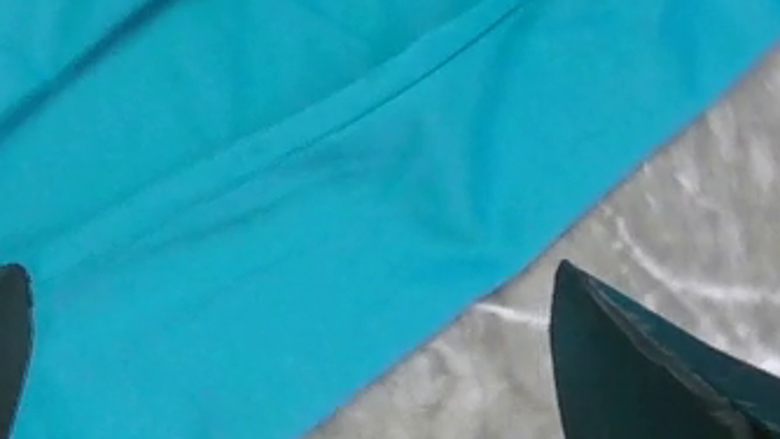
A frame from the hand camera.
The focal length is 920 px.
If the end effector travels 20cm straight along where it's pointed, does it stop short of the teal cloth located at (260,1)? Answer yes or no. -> No
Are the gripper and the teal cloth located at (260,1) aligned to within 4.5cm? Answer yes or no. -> No
